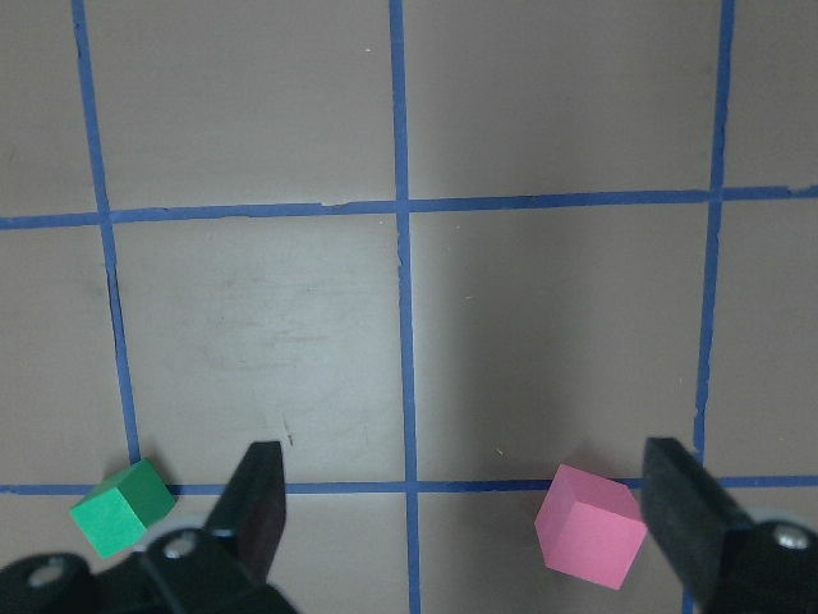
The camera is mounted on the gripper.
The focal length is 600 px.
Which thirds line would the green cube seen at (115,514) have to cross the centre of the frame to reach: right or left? Right
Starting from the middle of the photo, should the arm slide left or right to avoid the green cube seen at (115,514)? Right
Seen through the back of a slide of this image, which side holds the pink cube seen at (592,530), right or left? Left
